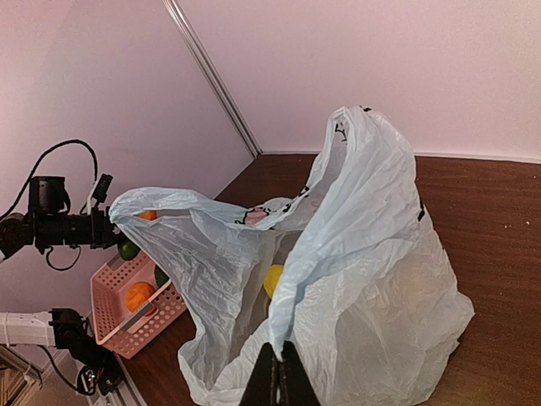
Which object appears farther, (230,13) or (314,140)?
(314,140)

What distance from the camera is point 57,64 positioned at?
533mm

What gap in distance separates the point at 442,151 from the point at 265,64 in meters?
0.492

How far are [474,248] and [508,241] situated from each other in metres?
0.057

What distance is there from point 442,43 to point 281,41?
0.376 meters

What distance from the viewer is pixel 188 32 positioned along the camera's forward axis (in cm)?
75.8

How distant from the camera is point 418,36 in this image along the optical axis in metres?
0.423

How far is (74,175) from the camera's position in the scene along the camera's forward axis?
2.025ft

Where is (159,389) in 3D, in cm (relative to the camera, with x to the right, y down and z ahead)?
(-19.9, 32.4, 39.4)

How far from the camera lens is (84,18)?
549 millimetres

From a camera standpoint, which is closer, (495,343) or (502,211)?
(495,343)

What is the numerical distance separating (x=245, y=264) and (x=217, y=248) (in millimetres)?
40

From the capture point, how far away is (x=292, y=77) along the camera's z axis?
2.235 ft

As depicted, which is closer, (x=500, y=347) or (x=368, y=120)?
(x=368, y=120)

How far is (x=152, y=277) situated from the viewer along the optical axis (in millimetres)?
664

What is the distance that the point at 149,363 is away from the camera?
450 mm

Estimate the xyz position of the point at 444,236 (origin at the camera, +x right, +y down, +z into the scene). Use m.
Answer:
(0.266, 0.055, 0.395)

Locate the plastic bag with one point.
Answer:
(372, 279)
